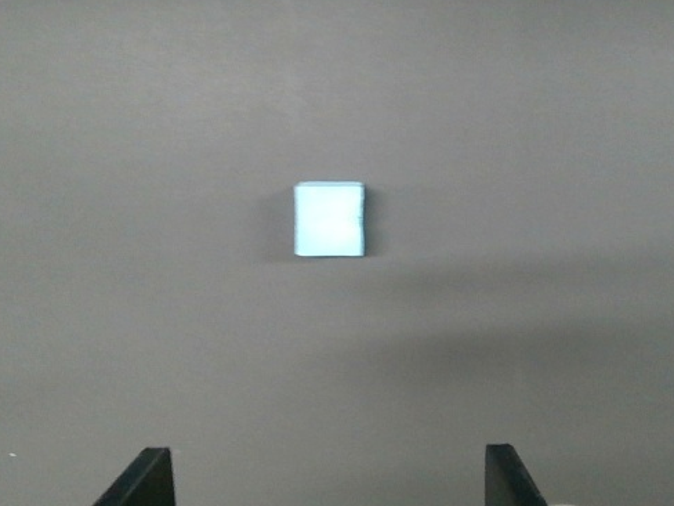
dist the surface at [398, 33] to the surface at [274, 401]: 392 millimeters.
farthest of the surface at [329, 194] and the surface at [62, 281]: The surface at [62, 281].
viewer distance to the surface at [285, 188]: 534 millimeters.
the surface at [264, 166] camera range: 531 millimeters.
